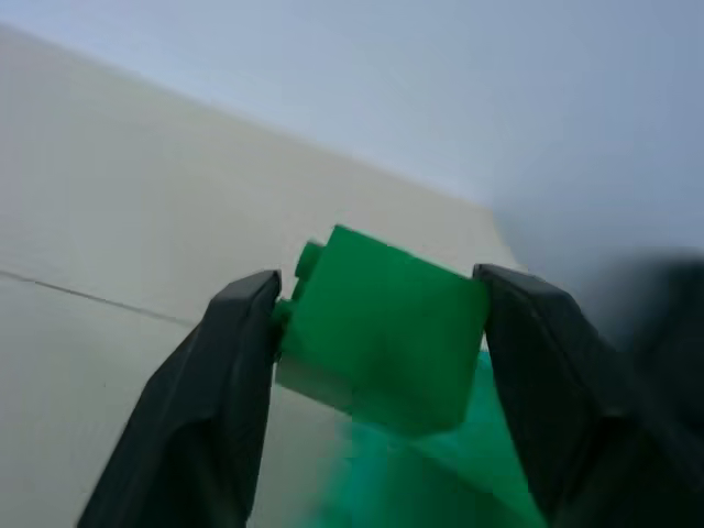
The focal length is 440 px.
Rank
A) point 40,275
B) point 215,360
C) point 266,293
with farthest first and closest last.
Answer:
point 40,275, point 266,293, point 215,360

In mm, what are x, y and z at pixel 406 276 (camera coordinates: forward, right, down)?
(92, 13, 3)

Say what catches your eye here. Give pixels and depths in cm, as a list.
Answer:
- green block (384,334): 8.8 cm

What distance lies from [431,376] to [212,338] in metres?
0.044

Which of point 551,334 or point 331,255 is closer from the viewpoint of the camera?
point 551,334

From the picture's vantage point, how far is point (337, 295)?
0.089 metres

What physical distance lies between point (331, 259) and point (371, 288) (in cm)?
1.0

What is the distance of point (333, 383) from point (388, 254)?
0.097ft

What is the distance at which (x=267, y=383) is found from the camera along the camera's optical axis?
3.35 inches

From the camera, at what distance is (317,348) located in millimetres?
86

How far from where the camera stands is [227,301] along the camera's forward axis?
3.10 inches

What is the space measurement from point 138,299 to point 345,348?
20.2cm

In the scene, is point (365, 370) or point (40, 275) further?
point (40, 275)

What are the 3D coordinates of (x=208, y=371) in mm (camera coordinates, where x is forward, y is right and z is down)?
(62, -20, 15)

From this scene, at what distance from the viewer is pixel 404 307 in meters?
0.090

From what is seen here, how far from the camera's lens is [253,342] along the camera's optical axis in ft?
0.242

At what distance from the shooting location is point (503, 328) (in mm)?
87

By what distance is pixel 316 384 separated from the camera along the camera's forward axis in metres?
0.095
